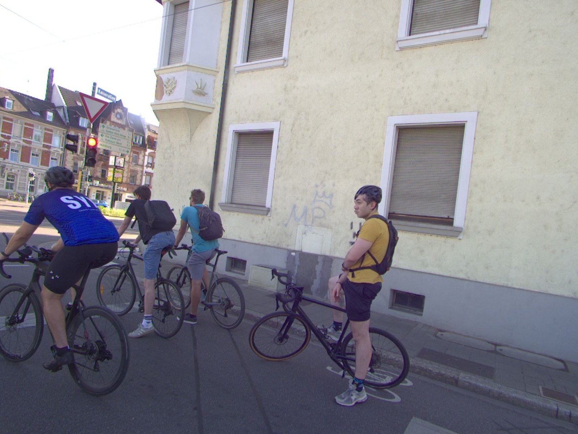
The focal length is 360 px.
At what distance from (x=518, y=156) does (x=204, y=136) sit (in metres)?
7.05

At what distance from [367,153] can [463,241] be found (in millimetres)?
2340

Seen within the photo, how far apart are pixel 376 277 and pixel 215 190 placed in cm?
648

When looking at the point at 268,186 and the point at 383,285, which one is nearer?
the point at 383,285

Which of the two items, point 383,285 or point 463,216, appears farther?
point 463,216

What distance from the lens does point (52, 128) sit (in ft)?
175

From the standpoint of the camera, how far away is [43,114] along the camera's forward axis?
53.1m

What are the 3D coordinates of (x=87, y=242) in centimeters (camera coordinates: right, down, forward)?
(-153, 19, 271)

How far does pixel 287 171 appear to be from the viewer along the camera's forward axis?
7993 millimetres

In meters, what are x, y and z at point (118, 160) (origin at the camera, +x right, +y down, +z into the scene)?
(-15.99, -5.04, 33.57)

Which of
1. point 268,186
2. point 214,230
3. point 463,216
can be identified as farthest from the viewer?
point 268,186

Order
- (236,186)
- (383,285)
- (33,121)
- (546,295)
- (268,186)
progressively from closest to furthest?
1. (383,285)
2. (546,295)
3. (268,186)
4. (236,186)
5. (33,121)

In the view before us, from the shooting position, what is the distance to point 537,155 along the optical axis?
5609 mm

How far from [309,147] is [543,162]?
418 centimetres

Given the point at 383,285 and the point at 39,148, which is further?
the point at 39,148

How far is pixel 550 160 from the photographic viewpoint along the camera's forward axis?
217 inches

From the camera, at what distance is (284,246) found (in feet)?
25.9

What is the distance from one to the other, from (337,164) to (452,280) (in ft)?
9.96

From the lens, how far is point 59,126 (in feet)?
177

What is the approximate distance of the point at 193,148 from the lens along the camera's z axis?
9.63 metres

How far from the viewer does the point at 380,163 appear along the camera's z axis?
687 centimetres

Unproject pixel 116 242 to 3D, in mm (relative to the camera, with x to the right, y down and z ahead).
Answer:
(-1414, 202, 2916)

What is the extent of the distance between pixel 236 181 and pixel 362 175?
336 centimetres
